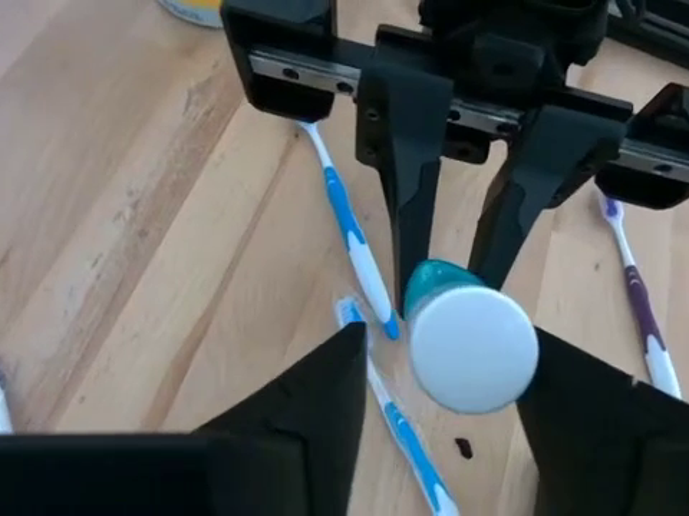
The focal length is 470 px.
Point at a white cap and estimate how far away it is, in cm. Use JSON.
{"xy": [471, 336], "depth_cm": 7.9}
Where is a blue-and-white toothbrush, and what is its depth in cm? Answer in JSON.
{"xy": [427, 475], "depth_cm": 24.8}
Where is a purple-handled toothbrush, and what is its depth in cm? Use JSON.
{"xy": [659, 364], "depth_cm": 29.7}
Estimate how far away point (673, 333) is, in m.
0.32
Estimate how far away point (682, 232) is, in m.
0.35
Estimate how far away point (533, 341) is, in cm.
8.0
